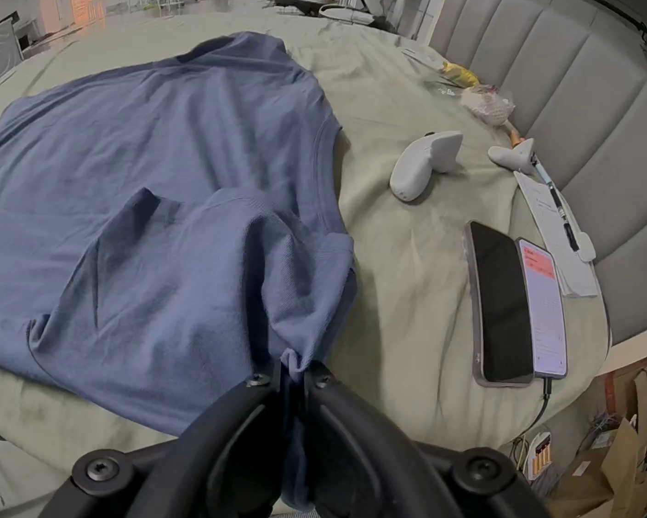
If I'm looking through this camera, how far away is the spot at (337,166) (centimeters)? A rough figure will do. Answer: 25cm
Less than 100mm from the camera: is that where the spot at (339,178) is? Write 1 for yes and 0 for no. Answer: 0
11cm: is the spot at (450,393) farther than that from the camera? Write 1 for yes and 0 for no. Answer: 1
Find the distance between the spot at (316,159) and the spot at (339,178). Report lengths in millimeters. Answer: 30mm
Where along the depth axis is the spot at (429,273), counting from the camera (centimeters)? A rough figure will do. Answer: 21cm
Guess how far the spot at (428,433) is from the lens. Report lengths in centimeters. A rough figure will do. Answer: 15cm
